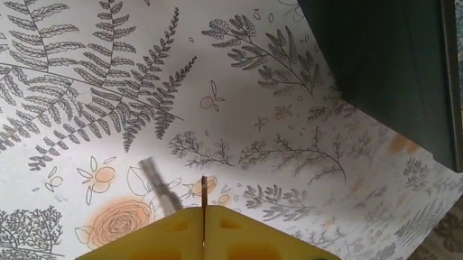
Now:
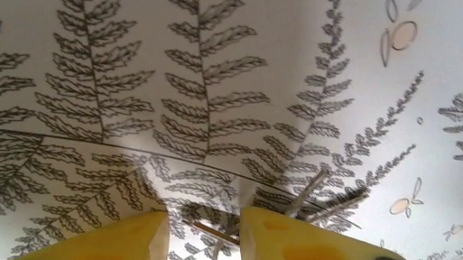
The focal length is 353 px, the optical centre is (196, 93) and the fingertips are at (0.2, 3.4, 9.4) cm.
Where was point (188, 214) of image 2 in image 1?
[48, 108]
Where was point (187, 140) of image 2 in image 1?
[32, 56]
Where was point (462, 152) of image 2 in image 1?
[235, 61]
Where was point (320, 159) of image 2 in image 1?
[129, 67]
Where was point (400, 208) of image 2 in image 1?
[208, 104]
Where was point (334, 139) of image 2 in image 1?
[133, 53]
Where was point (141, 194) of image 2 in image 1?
[12, 93]
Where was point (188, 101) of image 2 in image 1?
[26, 31]
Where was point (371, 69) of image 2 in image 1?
[140, 7]
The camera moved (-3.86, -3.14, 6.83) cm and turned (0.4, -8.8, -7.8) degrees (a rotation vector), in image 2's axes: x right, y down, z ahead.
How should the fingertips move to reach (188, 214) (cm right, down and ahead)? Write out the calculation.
In image 1: (48, 108)
Lens distortion: small
With the camera's turn undone = (48, 108) rotated by (-0.4, 8.8, 7.8) degrees = (107, 94)
Disparity in y = 94 - 214 = -120 px
Pixels from centre = 94 - 93 = 1 px
Depth = (focal length * move down - pixels from centre * move ahead) / disparity = (353 * (-3.14) - 1 * 6.83) / (-120) = (-1108.42 - 6.83) / (-120) = -1115.25 / (-120) = 9.3 cm
Right of the camera = (x - centre x) * depth / focal length = (188 - 196) * 9.3 / 353 = -0.2 cm
Down from the camera = (y - centre y) * depth / focal length = (214 - 93) * 9.3 / 353 = 3.2 cm
From the fingertips = (right, down, depth) - fingertips = (-0.2, 3.2, 9.3) - (0.2, 3.4, 9.4) = (-0.4, -0.2, -0.1) cm
Between the fingers? yes
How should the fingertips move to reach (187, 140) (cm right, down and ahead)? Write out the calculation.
In image 1: (32, 56)
Lens distortion: small
With the camera's turn undone = (32, 56) rotated by (-0.4, 8.8, 7.8) degrees = (100, 43)
Disparity in y = 43 - 140 = -97 px
Pixels from centre = 43 - 93 = -50 px
Depth = (focal length * move down - pixels from centre * move ahead) / disparity = (353 * (-3.14) - (-50) * 6.83) / (-97) = (-1108.42 - (-341.5)) / (-97) = -766.92 / (-97) = 7.9 cm
Right of the camera = (x - centre x) * depth / focal length = (187 - 196) * 7.9 / 353 = -0.2 cm
Down from the camera = (y - centre y) * depth / focal length = (140 - 93) * 7.9 / 353 = 1.1 cm
From the fingertips = (right, down, depth) - fingertips = (-0.2, 1.1, 7.9) - (0.2, 3.4, 9.4) = (-0.4, -2.3, -1.5) cm
Between the fingers? no
